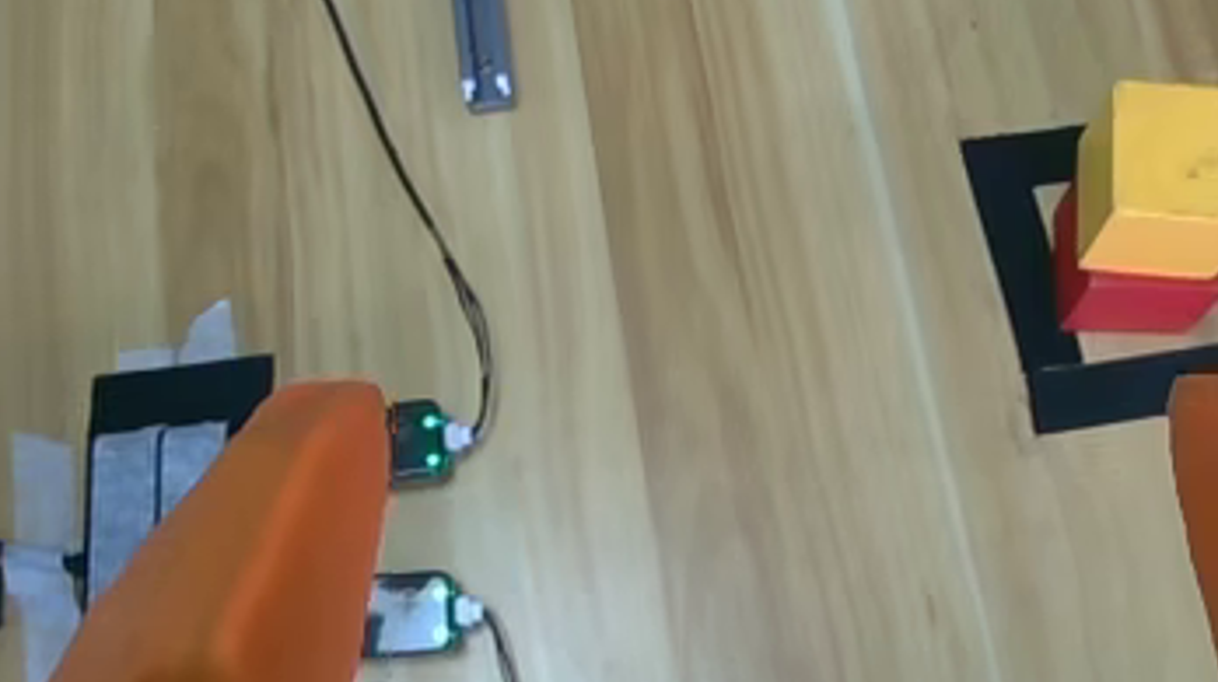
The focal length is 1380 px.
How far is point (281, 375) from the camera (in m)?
0.43
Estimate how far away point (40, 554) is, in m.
0.40
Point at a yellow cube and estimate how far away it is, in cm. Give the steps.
Location: (1174, 148)
Edge pixels: (1164, 273), (1176, 85)
Size in pixels = √((1176 - 1164)² + (273 - 85)²) = 188 px
Physical size ≈ 5.1 cm
Depth = focal length · physical size / size in pixels = 1380 · 5.1 / 188 = 37.4 cm
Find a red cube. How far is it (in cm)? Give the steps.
Location: (1097, 302)
Edge pixels: (1055, 253), (1190, 326)
Size in pixels = √((1190 - 1055)² + (326 - 253)²) = 153 px
Physical size ≈ 4.8 cm
Depth = focal length · physical size / size in pixels = 1380 · 4.8 / 153 = 43.3 cm
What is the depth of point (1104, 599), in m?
0.40
